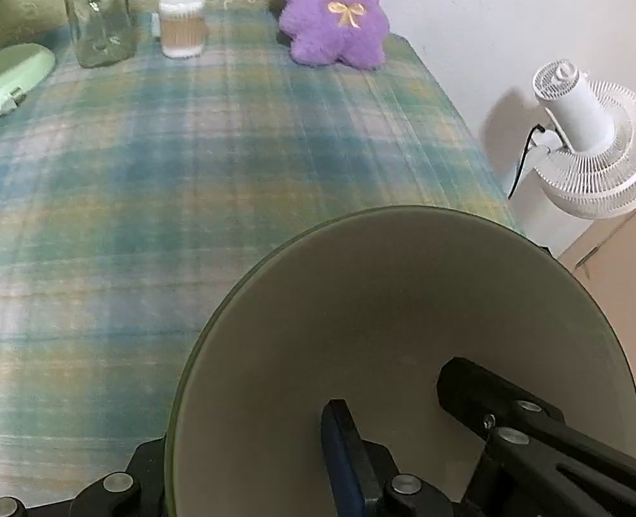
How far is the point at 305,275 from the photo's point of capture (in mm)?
101

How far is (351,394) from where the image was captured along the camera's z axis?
4.83 inches

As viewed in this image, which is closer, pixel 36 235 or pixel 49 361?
pixel 49 361

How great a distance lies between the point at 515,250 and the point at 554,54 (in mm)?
760

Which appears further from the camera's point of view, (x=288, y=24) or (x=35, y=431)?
(x=288, y=24)

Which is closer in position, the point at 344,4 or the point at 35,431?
the point at 35,431

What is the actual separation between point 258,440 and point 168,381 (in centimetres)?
14.4

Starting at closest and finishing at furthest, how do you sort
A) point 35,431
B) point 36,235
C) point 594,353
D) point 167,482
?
1. point 167,482
2. point 594,353
3. point 35,431
4. point 36,235

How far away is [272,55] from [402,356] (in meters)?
0.427

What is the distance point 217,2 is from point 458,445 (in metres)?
0.589

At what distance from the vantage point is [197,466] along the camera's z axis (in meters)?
0.069

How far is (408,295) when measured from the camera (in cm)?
12.0

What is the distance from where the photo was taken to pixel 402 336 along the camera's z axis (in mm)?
125

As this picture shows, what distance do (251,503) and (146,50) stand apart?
50.5 cm

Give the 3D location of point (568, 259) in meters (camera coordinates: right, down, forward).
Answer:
(0.872, -0.023, 1.169)

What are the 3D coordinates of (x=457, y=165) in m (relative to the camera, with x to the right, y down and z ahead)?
(0.145, -0.097, 0.382)

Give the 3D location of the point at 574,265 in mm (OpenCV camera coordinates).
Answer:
(881, -5, 1141)

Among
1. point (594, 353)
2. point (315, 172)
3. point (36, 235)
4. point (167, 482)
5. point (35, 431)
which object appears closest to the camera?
point (167, 482)

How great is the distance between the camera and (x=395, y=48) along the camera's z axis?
514mm

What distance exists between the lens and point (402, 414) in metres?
0.127

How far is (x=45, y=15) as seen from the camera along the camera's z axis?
39.4 centimetres

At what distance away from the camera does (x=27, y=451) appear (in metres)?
0.169

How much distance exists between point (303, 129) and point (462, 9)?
422 mm
